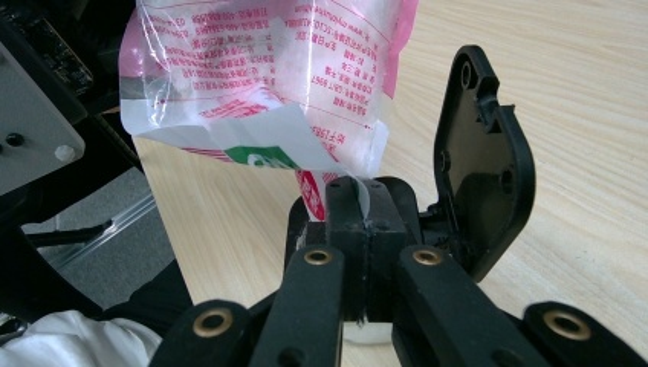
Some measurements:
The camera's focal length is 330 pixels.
<question>How far is point (171, 308) beyond point (532, 329) as seen from the camera?</question>
<answer>12.6 inches.</answer>
<question>Locate the black hinged lid and estimate the distance from the camera (inches). (Use 'skip' if it's out of view.)</question>
<answer>(482, 153), 4.4 inches</answer>
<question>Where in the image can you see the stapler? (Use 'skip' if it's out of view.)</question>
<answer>skip</answer>
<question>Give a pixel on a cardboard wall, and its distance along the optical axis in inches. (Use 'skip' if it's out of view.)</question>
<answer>skip</answer>
